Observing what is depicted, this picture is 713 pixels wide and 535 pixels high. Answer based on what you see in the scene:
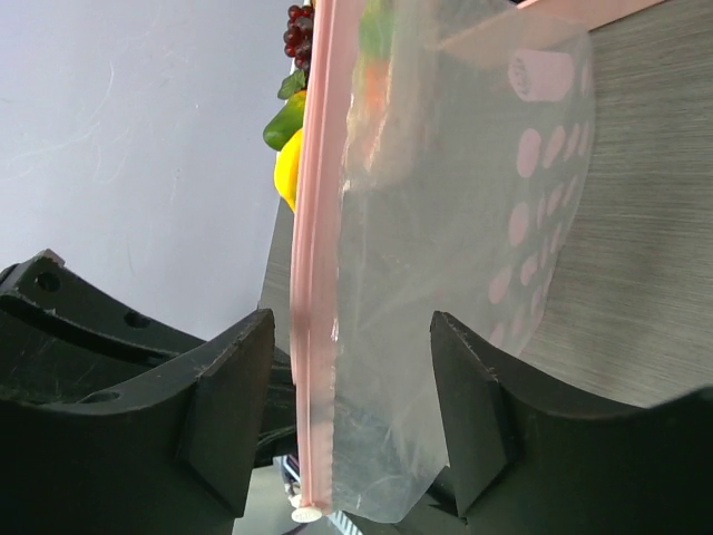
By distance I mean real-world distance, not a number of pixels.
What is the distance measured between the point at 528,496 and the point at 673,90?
394 mm

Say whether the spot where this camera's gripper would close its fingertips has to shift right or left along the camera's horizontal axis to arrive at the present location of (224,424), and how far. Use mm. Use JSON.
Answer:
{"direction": "left", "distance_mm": 26}

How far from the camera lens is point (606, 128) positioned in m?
0.377

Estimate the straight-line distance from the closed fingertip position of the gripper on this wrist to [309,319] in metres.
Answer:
0.017

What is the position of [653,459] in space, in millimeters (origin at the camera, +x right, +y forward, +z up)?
(29, 42, -19)

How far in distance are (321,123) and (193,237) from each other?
727 mm

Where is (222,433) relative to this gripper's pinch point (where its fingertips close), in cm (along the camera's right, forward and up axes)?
(-2.7, -5.5, -1.8)

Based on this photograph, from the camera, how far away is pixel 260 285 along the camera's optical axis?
0.910m

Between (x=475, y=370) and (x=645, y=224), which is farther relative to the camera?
(x=645, y=224)

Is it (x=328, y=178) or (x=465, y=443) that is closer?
(x=465, y=443)

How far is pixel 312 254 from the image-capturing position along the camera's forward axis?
15.2cm

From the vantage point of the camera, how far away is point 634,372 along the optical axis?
0.338 metres

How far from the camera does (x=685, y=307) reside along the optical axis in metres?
0.318

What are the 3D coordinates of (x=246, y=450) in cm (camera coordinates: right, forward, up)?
(-2.9, 11.4, -4.8)

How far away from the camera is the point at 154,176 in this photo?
748 mm

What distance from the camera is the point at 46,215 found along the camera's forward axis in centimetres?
66.8

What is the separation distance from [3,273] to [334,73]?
0.140 metres

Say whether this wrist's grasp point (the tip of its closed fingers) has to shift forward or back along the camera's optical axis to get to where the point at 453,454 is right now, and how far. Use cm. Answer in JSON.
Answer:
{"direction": "back", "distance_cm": 3.8}

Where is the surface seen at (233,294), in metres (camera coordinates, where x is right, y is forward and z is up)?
(-0.252, 0.879, -0.056)

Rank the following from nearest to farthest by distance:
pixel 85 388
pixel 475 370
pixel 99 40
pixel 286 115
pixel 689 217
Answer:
pixel 475 370, pixel 85 388, pixel 689 217, pixel 286 115, pixel 99 40

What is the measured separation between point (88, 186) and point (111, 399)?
75.2cm

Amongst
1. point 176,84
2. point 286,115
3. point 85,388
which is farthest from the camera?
point 176,84

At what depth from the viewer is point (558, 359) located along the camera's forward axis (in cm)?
38.4

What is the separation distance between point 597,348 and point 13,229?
0.782 m

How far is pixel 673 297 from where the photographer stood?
0.325m

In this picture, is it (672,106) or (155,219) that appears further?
(155,219)

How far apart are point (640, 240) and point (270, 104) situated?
69.9 cm
